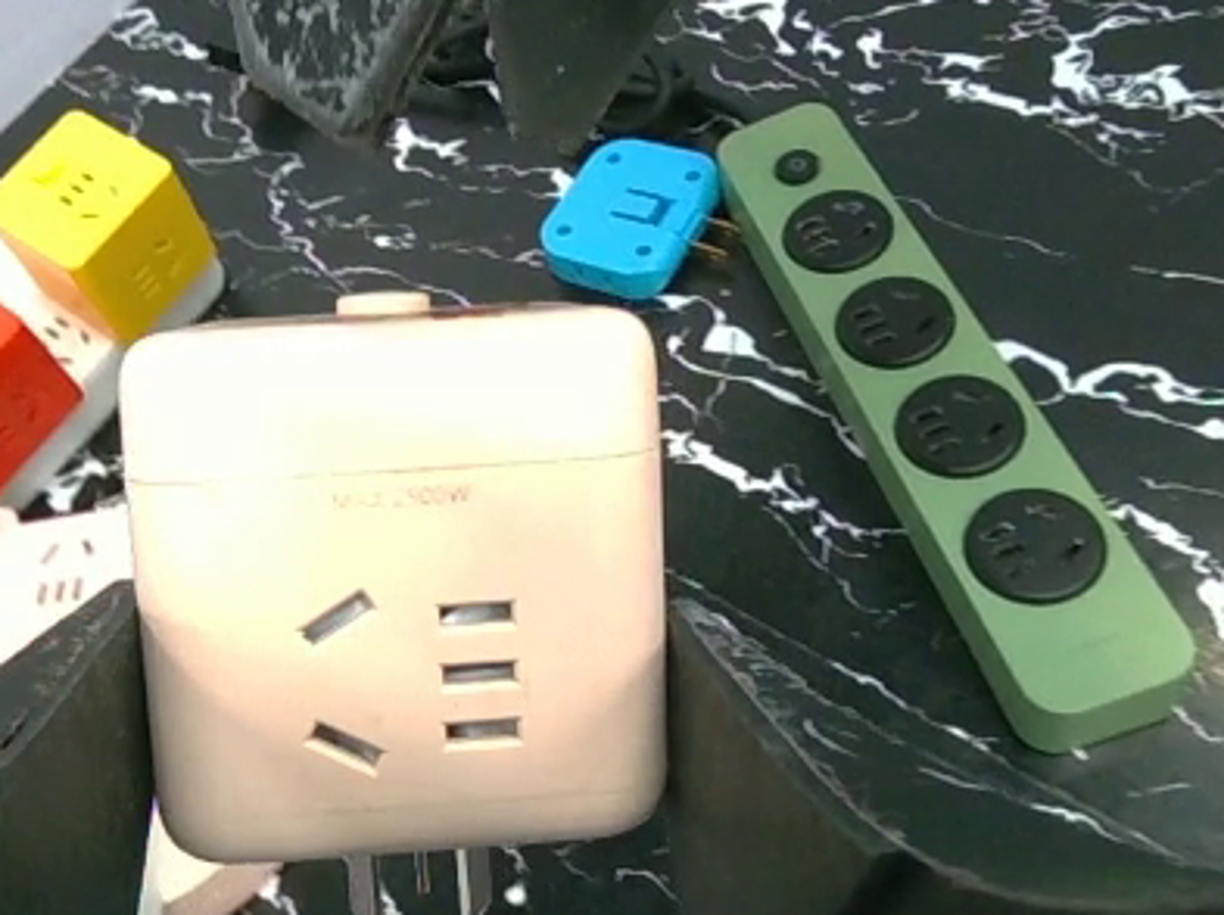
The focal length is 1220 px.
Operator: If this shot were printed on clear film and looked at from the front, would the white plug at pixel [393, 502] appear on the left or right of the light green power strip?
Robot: left
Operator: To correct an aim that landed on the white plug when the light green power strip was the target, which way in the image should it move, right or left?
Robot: right
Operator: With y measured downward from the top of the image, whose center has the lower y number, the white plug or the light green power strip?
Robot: the white plug
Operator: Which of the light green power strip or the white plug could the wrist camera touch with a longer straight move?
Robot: the light green power strip
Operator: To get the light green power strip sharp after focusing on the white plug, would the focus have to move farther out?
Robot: yes
